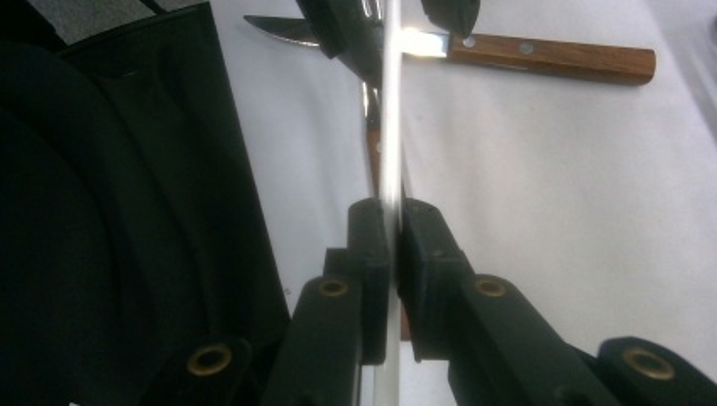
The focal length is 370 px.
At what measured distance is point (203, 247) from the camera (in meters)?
0.224

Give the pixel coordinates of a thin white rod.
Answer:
[389,102]

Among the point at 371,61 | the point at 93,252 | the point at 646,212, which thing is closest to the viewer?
the point at 371,61

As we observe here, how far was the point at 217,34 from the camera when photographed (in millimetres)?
198

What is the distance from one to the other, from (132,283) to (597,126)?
0.265 meters

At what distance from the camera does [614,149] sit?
17.7cm

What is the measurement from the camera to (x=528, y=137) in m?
0.180

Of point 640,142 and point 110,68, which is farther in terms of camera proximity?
point 110,68

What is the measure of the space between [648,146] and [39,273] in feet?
1.024

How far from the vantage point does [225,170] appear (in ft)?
0.778

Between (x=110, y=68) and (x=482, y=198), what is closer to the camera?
(x=482, y=198)

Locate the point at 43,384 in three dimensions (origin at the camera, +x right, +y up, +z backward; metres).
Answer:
(-0.155, -0.090, -0.180)

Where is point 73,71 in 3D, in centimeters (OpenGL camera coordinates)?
(-18.8, 8.7, -24.2)

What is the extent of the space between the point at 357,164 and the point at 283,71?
0.209 ft

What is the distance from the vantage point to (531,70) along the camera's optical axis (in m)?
0.182

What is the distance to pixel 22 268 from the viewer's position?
0.610 ft

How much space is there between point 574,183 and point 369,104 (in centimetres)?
10.6

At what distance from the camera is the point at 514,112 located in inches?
7.19
